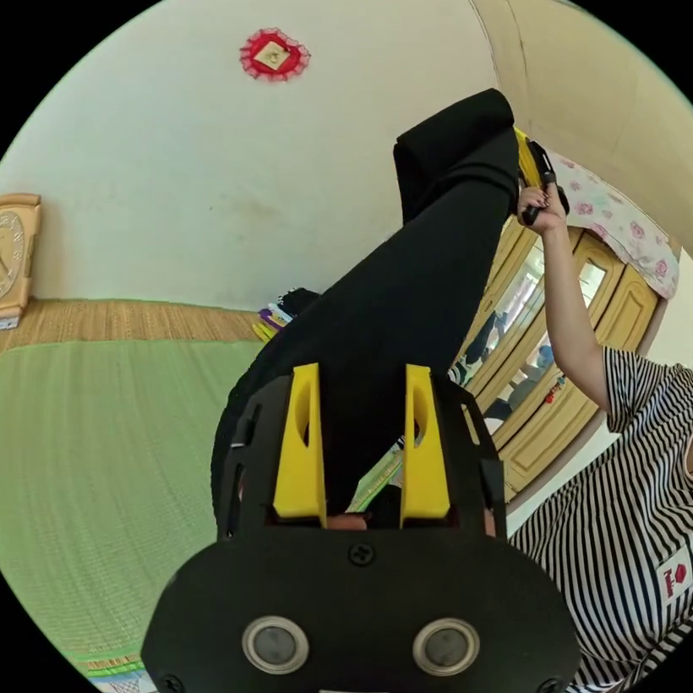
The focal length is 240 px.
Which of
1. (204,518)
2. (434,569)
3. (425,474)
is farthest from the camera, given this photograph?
(204,518)

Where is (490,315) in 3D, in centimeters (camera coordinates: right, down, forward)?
(100.2, -23.9, 147.6)

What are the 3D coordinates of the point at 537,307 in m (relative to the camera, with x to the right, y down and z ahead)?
(1.273, -0.303, 1.272)

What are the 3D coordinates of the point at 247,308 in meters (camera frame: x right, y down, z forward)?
(-0.532, -0.209, 1.217)

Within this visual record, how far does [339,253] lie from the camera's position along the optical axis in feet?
4.806

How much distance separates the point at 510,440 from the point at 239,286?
6.334 ft

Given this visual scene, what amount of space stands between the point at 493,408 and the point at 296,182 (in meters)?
1.818

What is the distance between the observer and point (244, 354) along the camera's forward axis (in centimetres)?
87.4

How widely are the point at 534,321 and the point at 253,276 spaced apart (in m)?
1.732

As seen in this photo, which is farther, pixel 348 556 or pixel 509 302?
pixel 509 302

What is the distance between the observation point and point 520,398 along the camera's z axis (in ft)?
4.411

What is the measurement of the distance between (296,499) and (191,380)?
70.8 cm

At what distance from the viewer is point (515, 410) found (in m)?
1.318

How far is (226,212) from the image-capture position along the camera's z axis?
2.708 ft

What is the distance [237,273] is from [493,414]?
5.943 feet

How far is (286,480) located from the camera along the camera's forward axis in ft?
0.213

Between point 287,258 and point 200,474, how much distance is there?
3.581 feet

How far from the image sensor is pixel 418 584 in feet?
0.110

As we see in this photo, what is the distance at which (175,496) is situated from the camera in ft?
1.069

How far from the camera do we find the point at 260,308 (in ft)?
4.189

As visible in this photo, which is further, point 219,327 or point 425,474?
point 219,327

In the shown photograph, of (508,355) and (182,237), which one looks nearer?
(182,237)

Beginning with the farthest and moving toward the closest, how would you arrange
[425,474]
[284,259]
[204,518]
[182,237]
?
[284,259] → [182,237] → [204,518] → [425,474]
